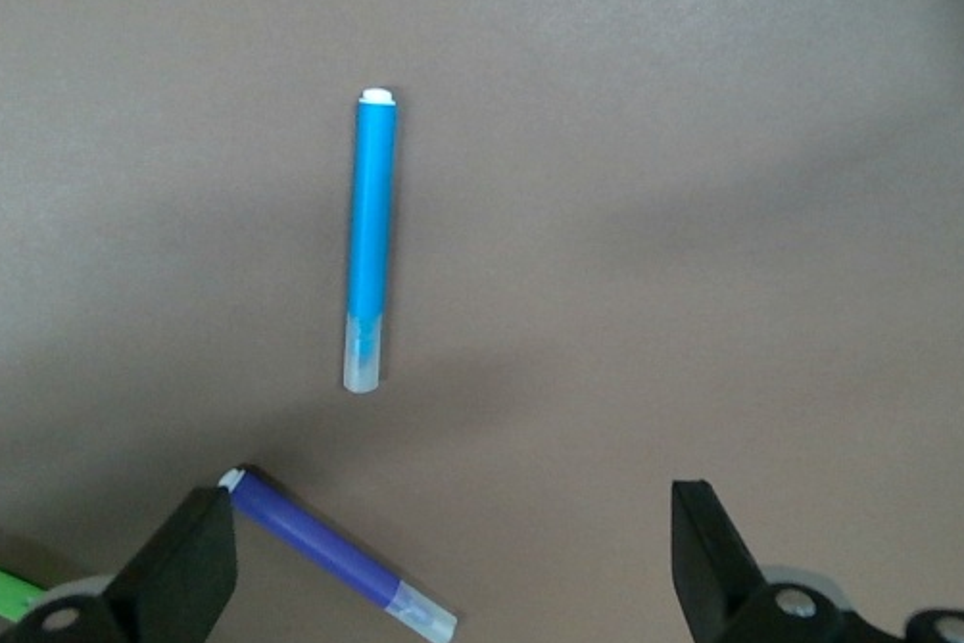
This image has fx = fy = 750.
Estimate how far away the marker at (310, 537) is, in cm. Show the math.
True size ≈ 13.2 cm
Endpoints: (223, 476), (450, 636)
Size in pixels = √((450 − 223)² + (636 − 476)²) = 278 px
Distance = focal length × true size ÷ size in pixels = 750 × 13.2 ÷ 278 = 35.6 cm
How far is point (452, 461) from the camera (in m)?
0.349
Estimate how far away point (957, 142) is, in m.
0.338
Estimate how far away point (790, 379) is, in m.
0.352
